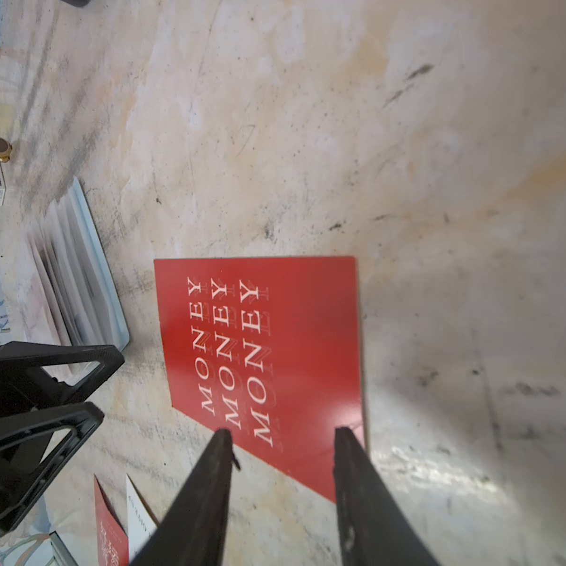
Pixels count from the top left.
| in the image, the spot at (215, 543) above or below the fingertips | below |
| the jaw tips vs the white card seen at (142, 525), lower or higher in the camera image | higher |
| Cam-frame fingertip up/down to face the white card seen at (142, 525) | down |
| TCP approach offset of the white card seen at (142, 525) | 90 millimetres |
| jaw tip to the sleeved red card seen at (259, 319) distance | 58 millimetres |
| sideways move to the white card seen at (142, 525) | left: 121 millimetres |
